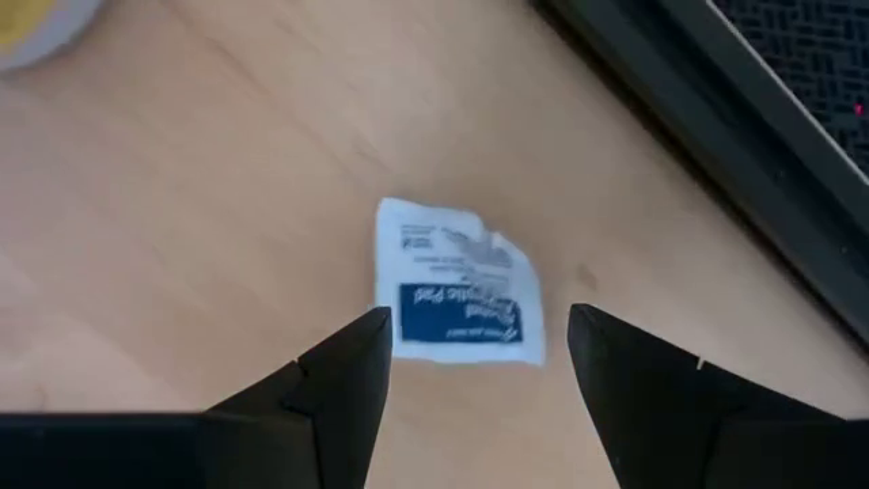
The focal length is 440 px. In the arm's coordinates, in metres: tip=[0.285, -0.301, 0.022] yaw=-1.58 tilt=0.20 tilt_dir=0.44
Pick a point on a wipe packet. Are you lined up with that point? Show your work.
Wipe packet: pixel (456, 285)
Going straight down, the gripper lands at: (478, 304)
Gap right in the image ≈ -0.006 m
Gap up in the image ≈ 0.006 m
Image right, in the arm's axes = (cos(yaw), sin(yaw)) = (cos(-1.58), sin(-1.58)) = (-0.009, -1.000)
Image up, in the arm's axes = (-sin(yaw), cos(yaw)) = (1.000, -0.009)
Move = gap right · image right + gap up · image up = -0.006 · (-0.009, -1.000) + 0.006 · (1.000, -0.009) = (0.006, 0.006) m
Target = tip + move = (0.285, -0.301) + (0.006, 0.006) = (0.291, -0.295) m
Length of the move = √(0.006² + 0.006²) = 0.008 m
Lined up (within 0.02 m)? 0.008 < 0.02, so yes
